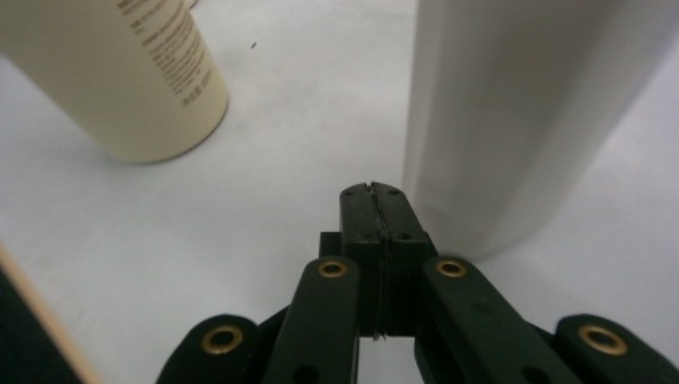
Tell me the distance from the camera to the spot at 29,74. Tell me briefly. -> 145 mm or so.
From this vantage point, how far off is the spot at 298,212? Tell me briefly. -> 164 mm, roughly.
Judging by depth only, is the spot at 401,285 nearer to the viewer than the spot at 199,84? (yes/no) -> Yes.
How much distance separates the camera from the spot at 191,234? Tell me briefly. -> Estimated at 164 mm.
I wonder if the spot at 252,58 is further away from the camera than the spot at 205,208. (yes/no) -> Yes.
Estimate, in the real 3D scene, the distance from the spot at 191,234 to the spot at 298,212. Tell me briefly. -> ~52 mm
Give the 3D distance separating the spot at 252,58 and the spot at 205,208. Tell me briefly. -> Roughly 116 mm.
